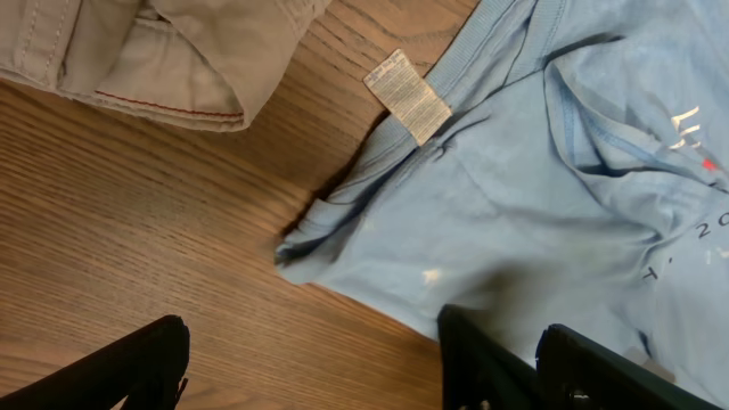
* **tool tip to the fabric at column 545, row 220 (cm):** 20.2
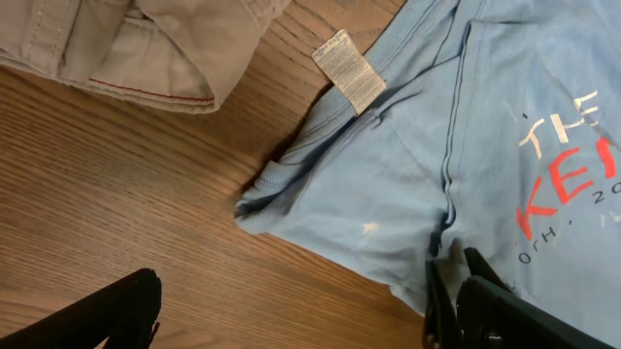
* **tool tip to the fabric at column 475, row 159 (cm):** 20.2
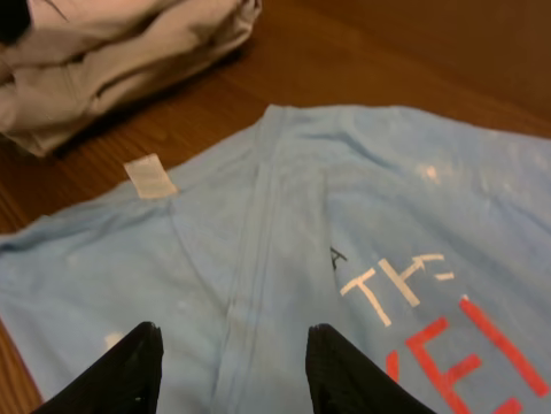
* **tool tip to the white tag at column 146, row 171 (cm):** 20.8
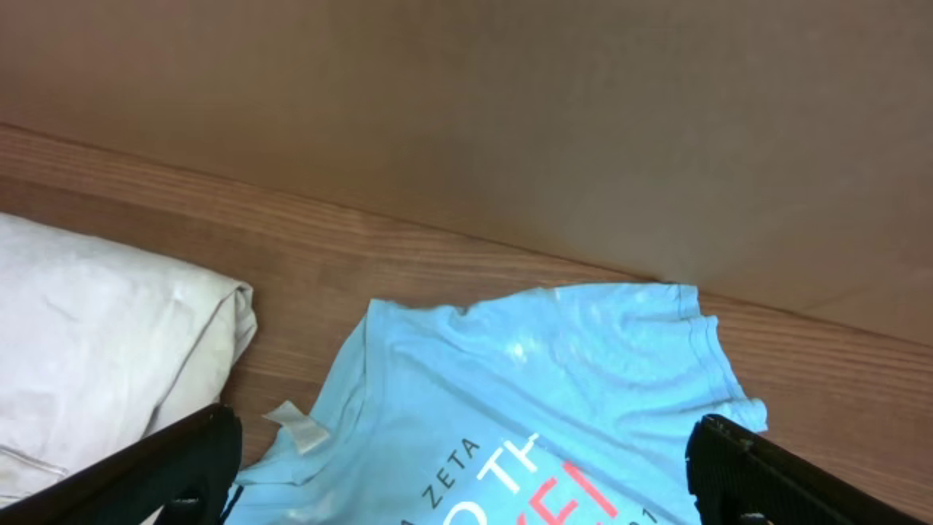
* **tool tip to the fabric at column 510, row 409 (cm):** 32.3
